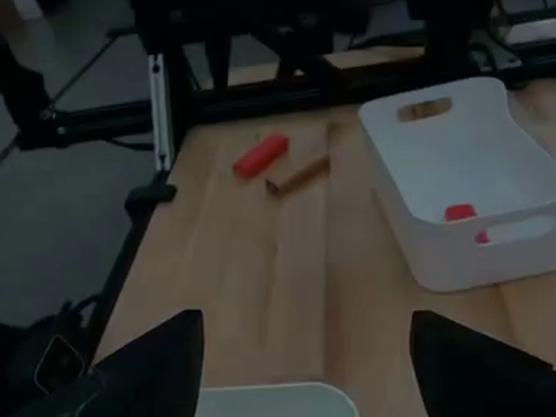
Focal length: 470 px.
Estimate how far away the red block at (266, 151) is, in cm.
59.7
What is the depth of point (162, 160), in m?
0.606
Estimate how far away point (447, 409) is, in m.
0.089
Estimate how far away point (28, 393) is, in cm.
32.8
